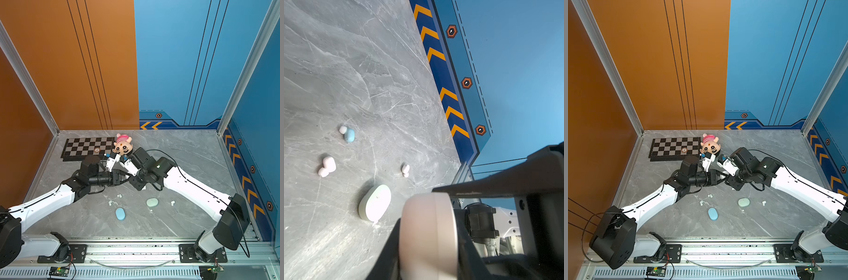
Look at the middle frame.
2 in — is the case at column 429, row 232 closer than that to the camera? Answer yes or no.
No.
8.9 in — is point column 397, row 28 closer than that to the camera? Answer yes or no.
No.
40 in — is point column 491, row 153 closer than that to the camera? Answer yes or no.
Yes.
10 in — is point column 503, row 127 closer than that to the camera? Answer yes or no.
No.
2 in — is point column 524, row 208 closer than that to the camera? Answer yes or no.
No.
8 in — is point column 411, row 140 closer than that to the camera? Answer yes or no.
No.
